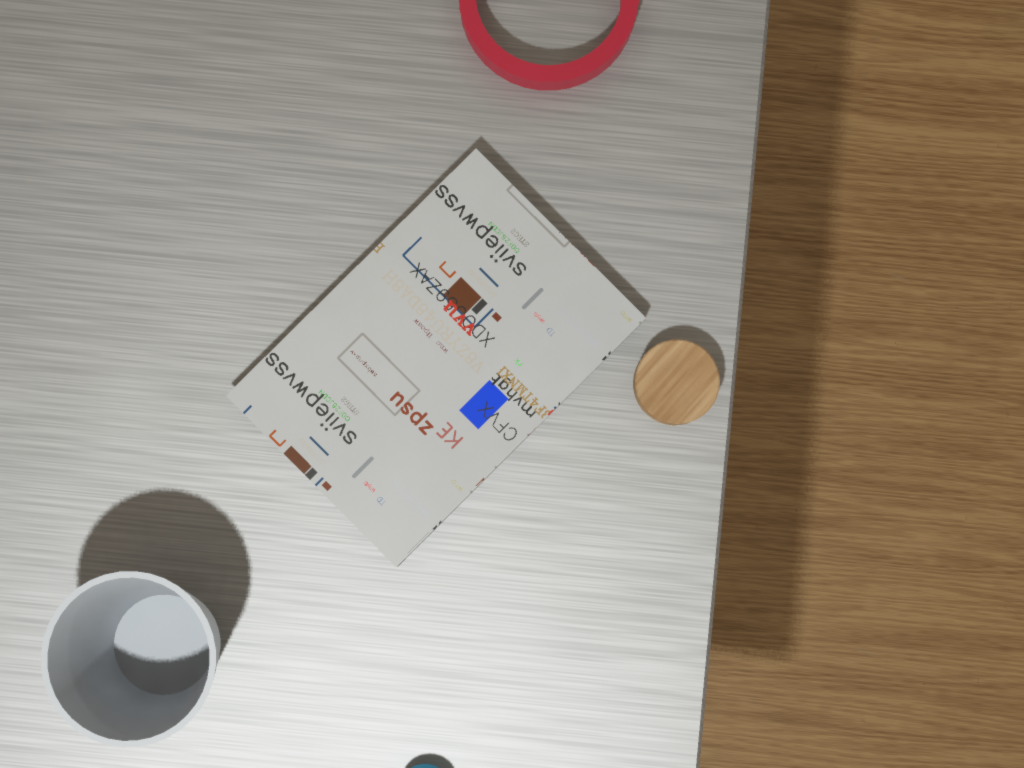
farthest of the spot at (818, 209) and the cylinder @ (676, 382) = The spot at (818, 209).
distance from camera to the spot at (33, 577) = 1119 mm.
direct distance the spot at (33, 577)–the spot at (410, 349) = 229 mm.
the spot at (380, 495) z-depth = 1103 mm.
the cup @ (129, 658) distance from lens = 1113 mm.
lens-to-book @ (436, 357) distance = 1107 mm.
